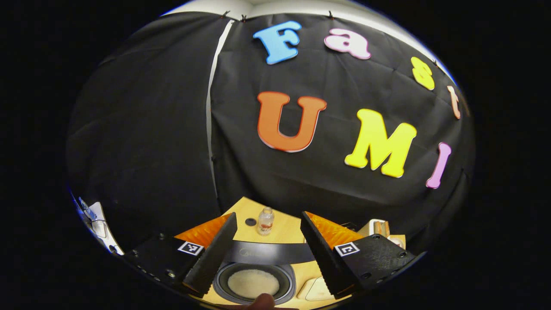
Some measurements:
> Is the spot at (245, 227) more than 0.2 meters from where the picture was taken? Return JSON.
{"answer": true}
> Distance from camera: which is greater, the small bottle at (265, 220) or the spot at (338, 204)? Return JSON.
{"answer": "spot at (338, 204)"}
